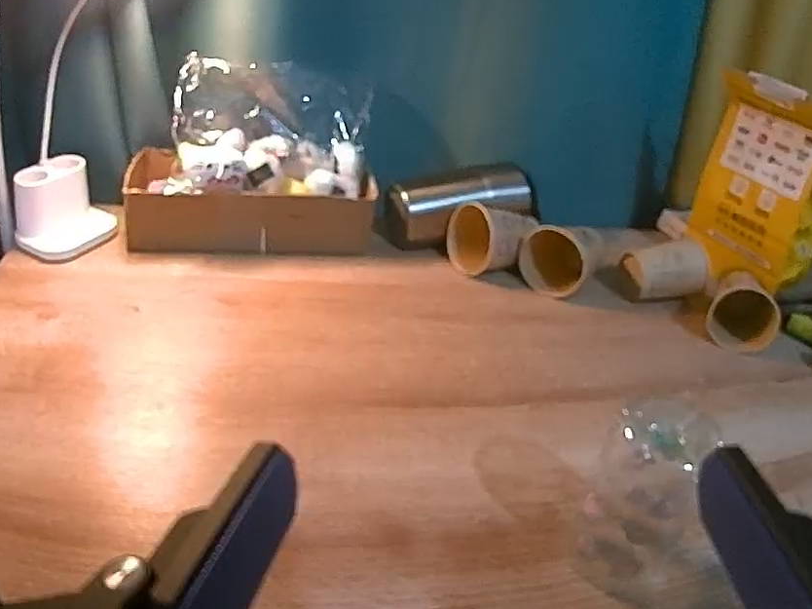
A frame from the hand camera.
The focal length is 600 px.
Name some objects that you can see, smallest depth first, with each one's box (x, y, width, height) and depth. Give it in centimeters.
1. cardboard box: [123, 148, 255, 106], 52.1 cm
2. clear plastic bag: [164, 51, 208, 148], 57.5 cm
3. brown paper cup: [706, 272, 75, 81], 59.4 cm
4. brown paper cup: [621, 238, 88, 62], 60.6 cm
5. silver metal tumbler: [385, 164, 151, 84], 60.7 cm
6. brown paper cup: [518, 226, 133, 72], 61.2 cm
7. brown paper cup: [446, 203, 92, 74], 61.4 cm

